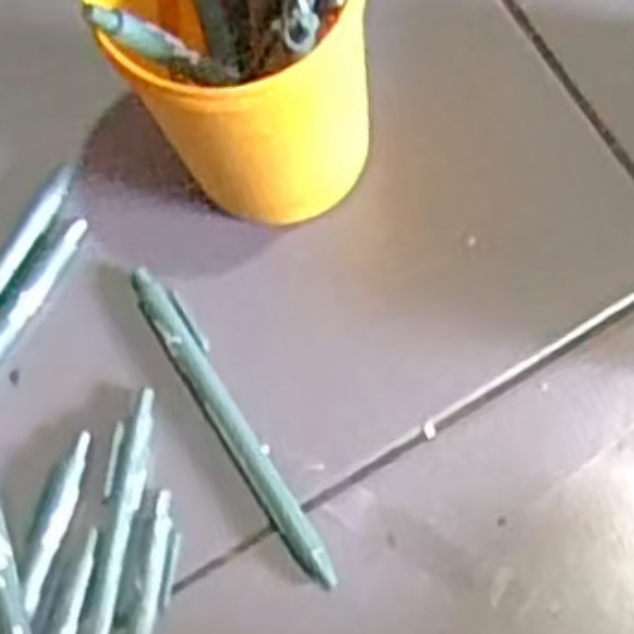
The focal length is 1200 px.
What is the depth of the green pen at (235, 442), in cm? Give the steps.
Edge pixels: (139, 269), (328, 589)
True size across the line of sight ≈ 14.2 cm
Apparent size = √((328 - 139)² + (589 - 269)²) = 372 px
Depth = focal length · true size / apparent size = 1200 · 14.2 / 372 = 45.8 cm
